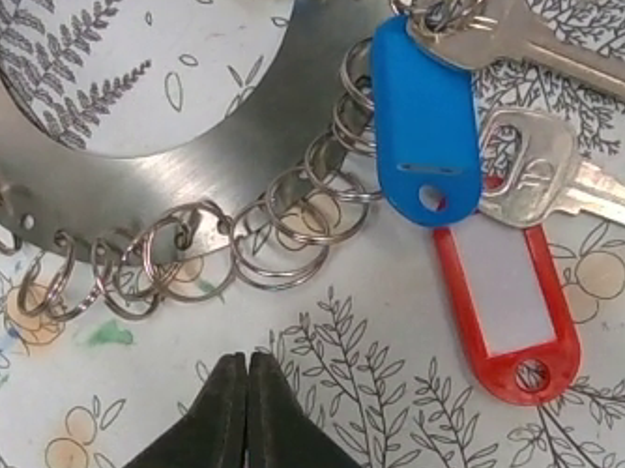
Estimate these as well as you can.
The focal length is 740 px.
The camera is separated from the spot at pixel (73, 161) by 18.6 centimeters.
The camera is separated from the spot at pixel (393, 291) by 16.6 centimeters.
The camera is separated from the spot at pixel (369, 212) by 16.8 centimeters.
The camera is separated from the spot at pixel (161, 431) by 17.7 centimeters.
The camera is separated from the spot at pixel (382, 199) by 16.6 centimeters.
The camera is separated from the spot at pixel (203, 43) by 18.1 centimeters.
